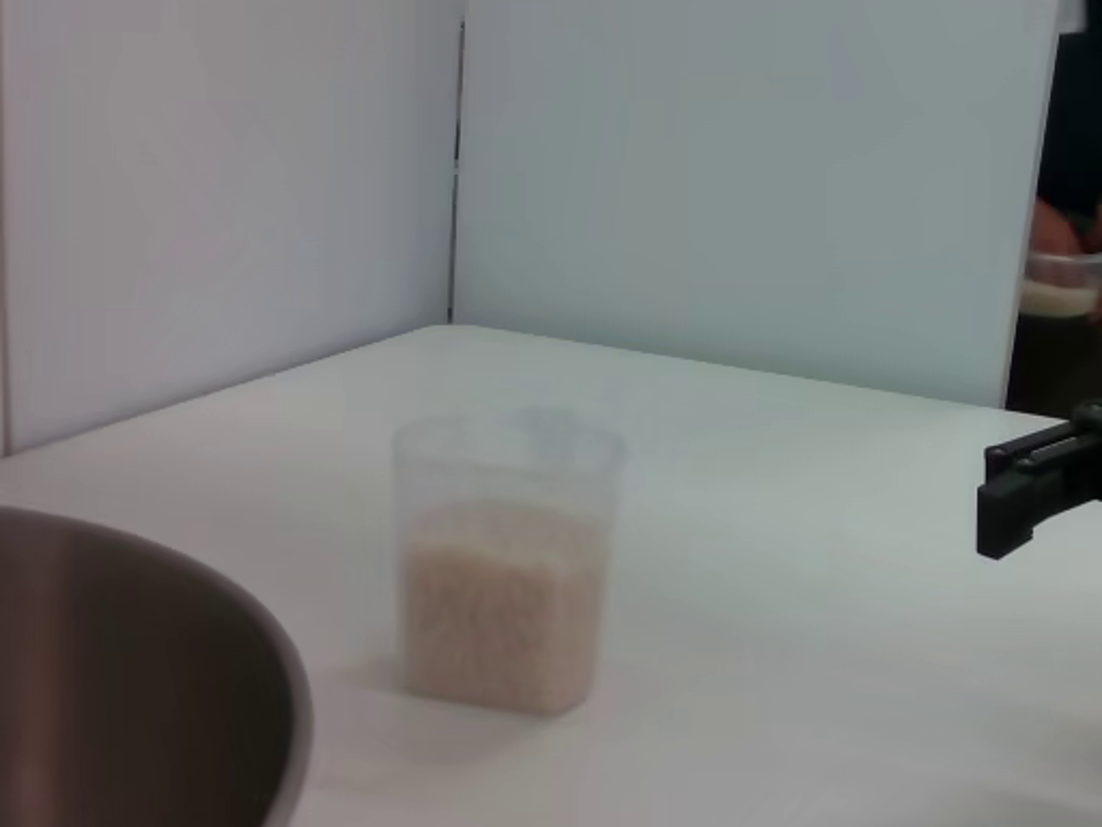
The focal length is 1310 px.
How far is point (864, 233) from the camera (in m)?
0.788
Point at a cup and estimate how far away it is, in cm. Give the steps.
Location: (509, 498)
Opposite edges: (399, 562), (608, 562)
Span in the image = 608 − 399 = 209 px
True span ≈ 6.0 cm
Distance from the camera = focal length × true span / span in the image = 1310 × 6.0 / 209 = 37.6 cm
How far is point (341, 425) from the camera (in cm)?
64.4
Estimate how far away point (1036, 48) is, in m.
0.735
